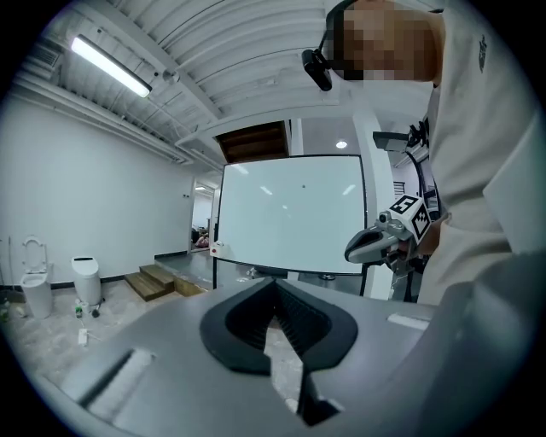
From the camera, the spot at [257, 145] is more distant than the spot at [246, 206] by 111.6 cm.
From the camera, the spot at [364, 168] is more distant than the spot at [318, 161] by 25.6 cm.
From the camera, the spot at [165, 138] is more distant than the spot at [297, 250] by 113.1 cm.
